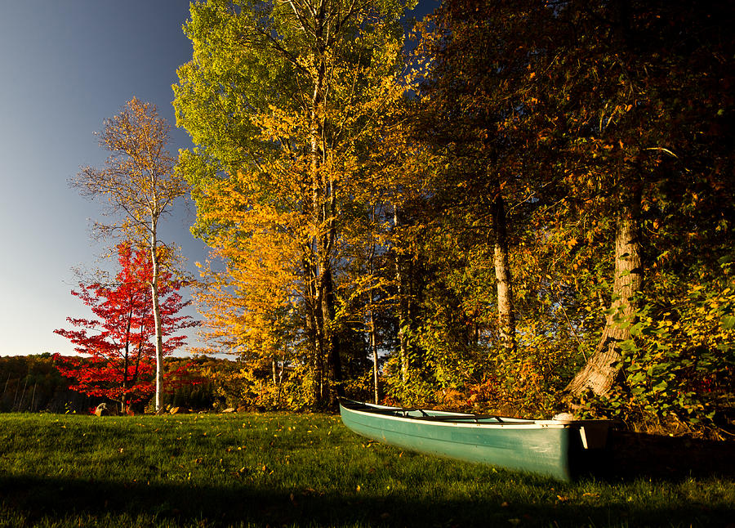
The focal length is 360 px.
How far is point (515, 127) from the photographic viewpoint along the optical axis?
23.8 ft

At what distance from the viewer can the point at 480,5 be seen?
7.11m

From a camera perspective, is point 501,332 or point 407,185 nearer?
point 501,332

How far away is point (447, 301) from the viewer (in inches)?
697

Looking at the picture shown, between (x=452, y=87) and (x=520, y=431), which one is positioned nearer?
(x=520, y=431)

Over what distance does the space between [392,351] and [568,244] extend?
563 inches

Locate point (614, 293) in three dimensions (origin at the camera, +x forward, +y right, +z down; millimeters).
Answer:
(7047, 4785, 562)

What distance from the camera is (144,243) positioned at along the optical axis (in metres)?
15.7

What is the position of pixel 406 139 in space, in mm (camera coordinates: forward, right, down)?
(11734, 1251, -4017)

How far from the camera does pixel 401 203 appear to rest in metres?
13.6

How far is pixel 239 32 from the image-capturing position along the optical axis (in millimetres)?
14461

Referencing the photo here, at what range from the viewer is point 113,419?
29.5 ft

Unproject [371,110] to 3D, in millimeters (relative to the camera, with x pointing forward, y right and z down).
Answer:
(12812, 129, -5393)

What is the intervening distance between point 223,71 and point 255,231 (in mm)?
8593

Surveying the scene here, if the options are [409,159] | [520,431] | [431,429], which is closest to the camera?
[520,431]

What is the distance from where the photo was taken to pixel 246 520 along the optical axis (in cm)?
333

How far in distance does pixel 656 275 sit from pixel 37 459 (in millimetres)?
11603

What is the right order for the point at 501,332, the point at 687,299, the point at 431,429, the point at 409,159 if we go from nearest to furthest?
1. the point at 431,429
2. the point at 687,299
3. the point at 501,332
4. the point at 409,159

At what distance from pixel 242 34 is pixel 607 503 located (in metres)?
17.5

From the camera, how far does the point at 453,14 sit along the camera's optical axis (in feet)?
25.2

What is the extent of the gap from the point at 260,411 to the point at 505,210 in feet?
38.4

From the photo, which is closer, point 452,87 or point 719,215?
point 719,215

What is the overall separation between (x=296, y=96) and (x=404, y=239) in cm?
841
